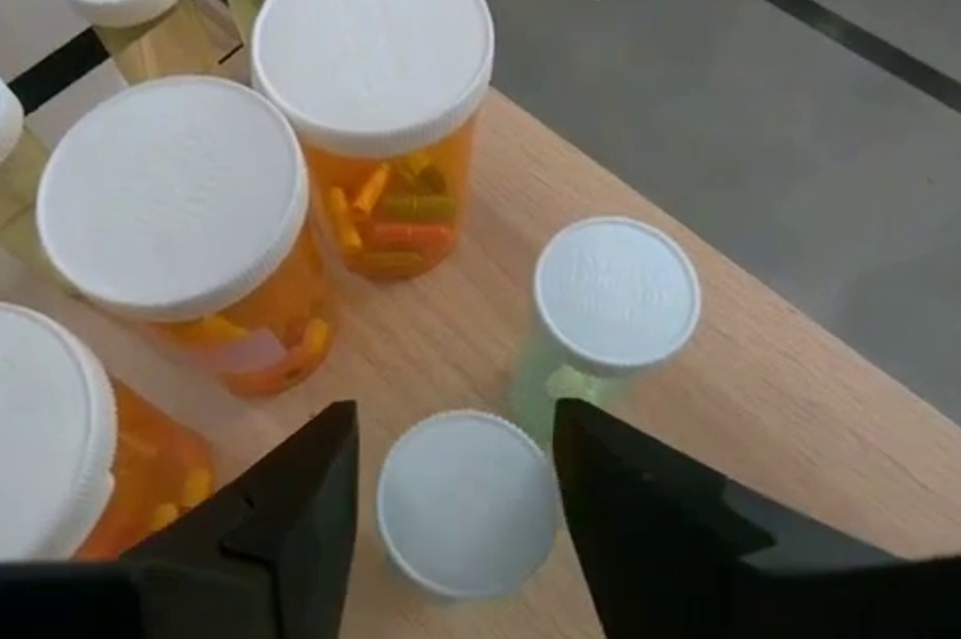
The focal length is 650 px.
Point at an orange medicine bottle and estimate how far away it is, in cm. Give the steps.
Location: (171, 211)
Endpoints: (144, 322), (280, 116)
Size in pixels = sqrt((280 - 144)^2 + (322 - 116)^2) = 247 px
Actual size: about 4.2 cm
Distance = focal length * actual size / size in pixels = 650 * 4.2 / 247 = 11.1 cm
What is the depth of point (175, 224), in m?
0.106
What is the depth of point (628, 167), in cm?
132.2
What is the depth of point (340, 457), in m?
0.084
